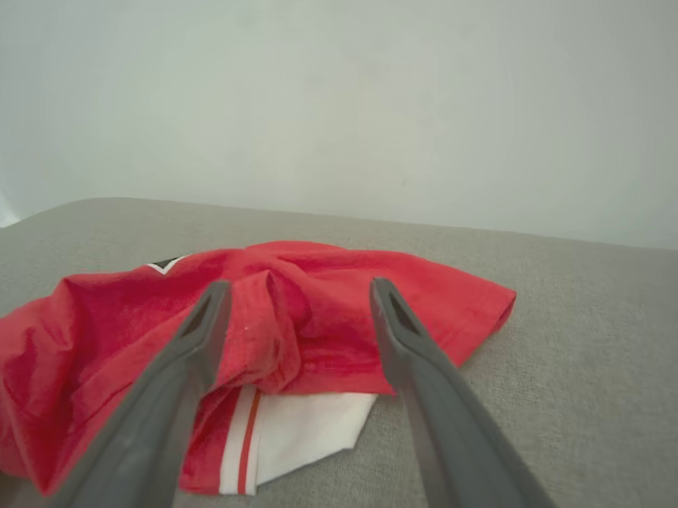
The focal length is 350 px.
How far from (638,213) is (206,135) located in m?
0.67

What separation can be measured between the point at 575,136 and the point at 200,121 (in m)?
0.57

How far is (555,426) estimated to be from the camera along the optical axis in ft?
0.56

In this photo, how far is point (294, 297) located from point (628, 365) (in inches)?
7.71

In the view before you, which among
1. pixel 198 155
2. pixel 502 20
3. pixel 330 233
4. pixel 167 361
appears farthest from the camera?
pixel 198 155

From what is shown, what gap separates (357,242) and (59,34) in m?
0.74

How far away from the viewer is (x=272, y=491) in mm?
147

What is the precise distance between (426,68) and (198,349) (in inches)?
20.00

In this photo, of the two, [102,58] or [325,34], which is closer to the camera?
[325,34]

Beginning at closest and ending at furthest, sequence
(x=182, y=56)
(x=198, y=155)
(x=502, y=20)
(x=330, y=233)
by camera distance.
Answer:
(x=330, y=233), (x=502, y=20), (x=182, y=56), (x=198, y=155)

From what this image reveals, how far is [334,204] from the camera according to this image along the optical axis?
0.61 m

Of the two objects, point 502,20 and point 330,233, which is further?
point 502,20

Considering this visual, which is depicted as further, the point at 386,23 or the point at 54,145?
the point at 54,145

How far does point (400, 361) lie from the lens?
81 millimetres

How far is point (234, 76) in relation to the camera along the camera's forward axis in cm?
56.6

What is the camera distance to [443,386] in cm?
7.1

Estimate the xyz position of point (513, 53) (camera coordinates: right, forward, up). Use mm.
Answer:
(212, 449, 244)

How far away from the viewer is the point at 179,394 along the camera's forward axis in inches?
2.60

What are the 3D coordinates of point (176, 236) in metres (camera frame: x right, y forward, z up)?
(-0.191, 0.397, 0.021)

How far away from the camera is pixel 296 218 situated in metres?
0.43

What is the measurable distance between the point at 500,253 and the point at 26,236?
58.0 cm

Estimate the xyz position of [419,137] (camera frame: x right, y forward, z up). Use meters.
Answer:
(0.115, 0.523, 0.168)

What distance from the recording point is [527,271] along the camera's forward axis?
29.6cm
